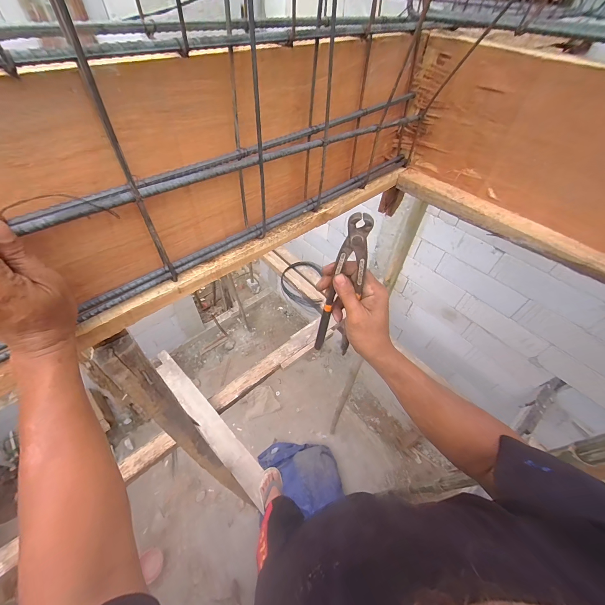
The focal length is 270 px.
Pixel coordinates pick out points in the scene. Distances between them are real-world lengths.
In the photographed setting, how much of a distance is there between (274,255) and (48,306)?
2.171 m

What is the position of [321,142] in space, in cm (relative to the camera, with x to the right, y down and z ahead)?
(3.2, -26.7, 45.5)

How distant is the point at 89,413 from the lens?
0.972 feet

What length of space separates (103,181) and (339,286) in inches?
12.26

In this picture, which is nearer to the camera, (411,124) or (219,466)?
(411,124)

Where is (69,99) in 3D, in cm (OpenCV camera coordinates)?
(-23.1, -20.1, 27.0)

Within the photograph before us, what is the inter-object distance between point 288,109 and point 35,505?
58.4cm

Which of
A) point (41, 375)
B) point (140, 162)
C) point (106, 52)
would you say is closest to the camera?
point (106, 52)

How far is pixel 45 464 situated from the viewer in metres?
0.258

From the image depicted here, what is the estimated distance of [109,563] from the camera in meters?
0.253

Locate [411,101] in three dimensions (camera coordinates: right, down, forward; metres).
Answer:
(0.250, -0.462, 0.624)

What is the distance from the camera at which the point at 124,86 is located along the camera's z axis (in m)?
0.290

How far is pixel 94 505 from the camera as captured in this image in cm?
26.5

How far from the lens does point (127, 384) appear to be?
1.584 feet

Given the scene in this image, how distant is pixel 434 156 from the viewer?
0.664 m

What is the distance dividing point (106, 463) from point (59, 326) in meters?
0.153

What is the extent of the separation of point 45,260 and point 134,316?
120mm

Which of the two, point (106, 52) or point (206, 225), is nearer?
point (106, 52)

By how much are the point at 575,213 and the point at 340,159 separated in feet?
1.721

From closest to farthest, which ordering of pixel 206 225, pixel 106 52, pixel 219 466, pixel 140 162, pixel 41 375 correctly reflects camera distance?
pixel 106 52, pixel 41 375, pixel 140 162, pixel 206 225, pixel 219 466

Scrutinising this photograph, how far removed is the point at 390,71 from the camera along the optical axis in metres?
0.545

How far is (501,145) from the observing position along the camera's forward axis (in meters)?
0.562

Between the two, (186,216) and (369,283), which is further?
(186,216)
